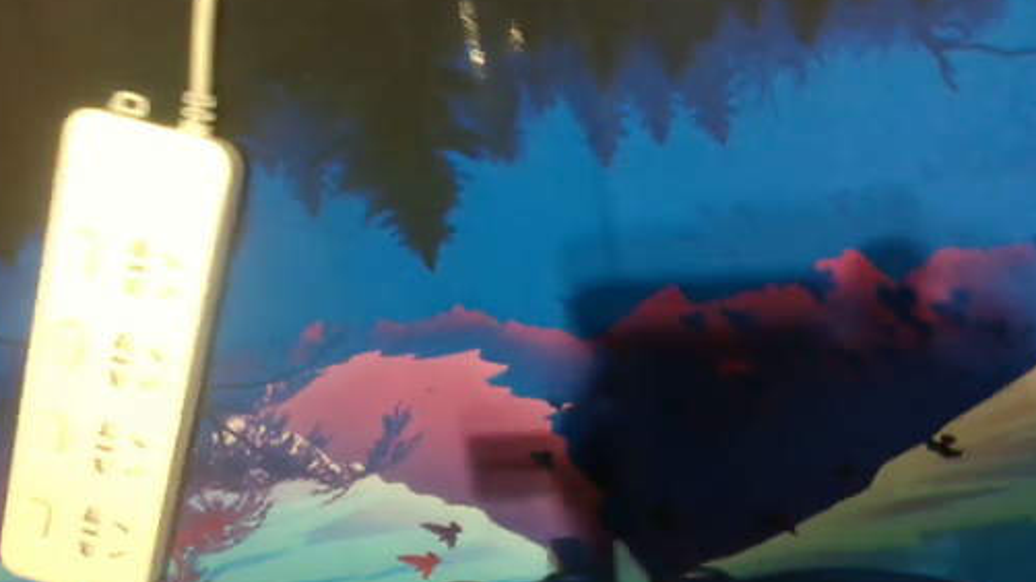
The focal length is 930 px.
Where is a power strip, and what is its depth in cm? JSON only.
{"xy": [145, 203], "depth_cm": 39.4}
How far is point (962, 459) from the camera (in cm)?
41.7
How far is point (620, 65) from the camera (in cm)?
39.3
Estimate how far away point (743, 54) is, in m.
0.39
